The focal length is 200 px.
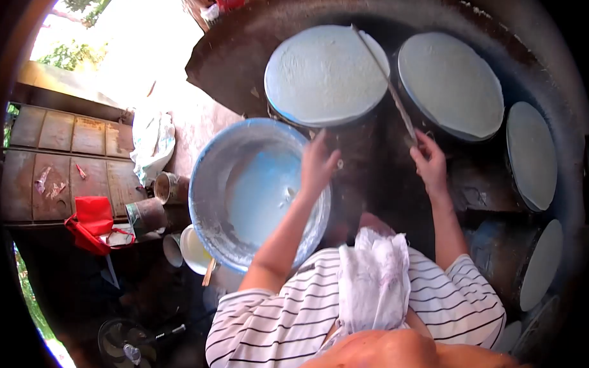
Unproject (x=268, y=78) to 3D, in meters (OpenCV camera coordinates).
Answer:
(-0.081, -0.327, 0.543)

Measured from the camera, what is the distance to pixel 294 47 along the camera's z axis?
52.2 cm

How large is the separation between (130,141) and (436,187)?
2.52 meters

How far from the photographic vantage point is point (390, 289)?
17.5cm

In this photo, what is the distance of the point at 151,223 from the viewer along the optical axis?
4.166 ft

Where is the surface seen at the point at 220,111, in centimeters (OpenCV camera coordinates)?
(-70.0, -67.8, 167.1)

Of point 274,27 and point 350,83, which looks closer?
point 350,83

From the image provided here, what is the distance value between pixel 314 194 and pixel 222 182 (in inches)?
22.29

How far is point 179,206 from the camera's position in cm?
167.0

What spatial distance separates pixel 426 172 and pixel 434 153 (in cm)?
4.8

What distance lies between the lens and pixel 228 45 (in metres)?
0.63

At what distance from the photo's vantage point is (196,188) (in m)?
0.73

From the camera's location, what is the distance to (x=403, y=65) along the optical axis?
1.346 ft

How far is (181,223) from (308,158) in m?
1.60

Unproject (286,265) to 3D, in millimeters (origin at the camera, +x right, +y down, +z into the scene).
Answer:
(-16, 169, 382)

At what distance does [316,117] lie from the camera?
0.49m

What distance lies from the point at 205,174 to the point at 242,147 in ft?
0.62

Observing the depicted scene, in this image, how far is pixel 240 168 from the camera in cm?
86.2

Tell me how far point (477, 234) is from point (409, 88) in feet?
2.96
